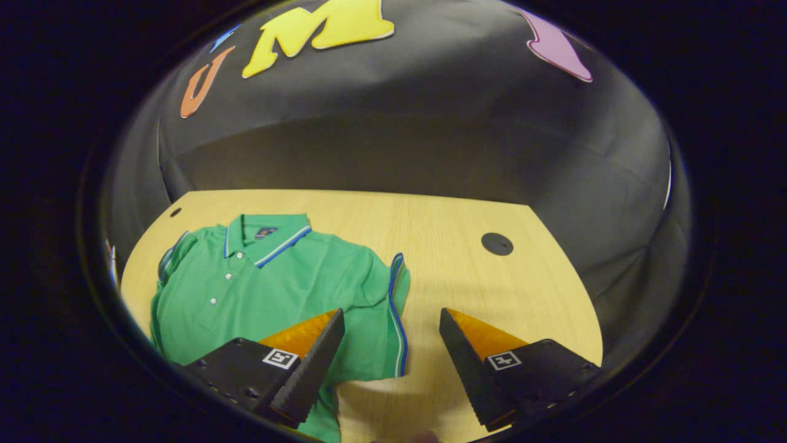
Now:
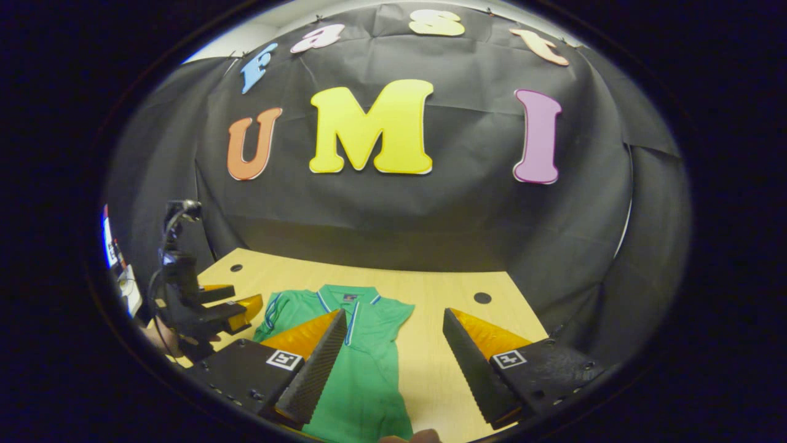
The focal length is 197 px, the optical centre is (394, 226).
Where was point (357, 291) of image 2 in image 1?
[278, 221]
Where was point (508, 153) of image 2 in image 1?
[512, 27]
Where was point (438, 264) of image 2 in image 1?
[418, 182]
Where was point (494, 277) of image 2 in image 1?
[512, 212]
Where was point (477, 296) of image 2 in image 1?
[487, 240]
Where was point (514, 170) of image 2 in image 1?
[529, 44]
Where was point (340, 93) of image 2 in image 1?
out of view
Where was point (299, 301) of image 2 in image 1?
[205, 241]
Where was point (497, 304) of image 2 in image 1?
[521, 255]
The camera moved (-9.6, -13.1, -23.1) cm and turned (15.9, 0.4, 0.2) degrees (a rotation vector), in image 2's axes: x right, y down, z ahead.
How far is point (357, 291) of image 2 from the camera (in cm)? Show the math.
Match in image 1: (278, 221)
Lens distortion: too large to triangulate
Estimated depth ≈ 51.5 cm
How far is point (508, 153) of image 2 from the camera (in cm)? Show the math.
Match in image 1: (512, 27)
Lens distortion: too large to triangulate
Estimated depth ≈ 41.1 cm
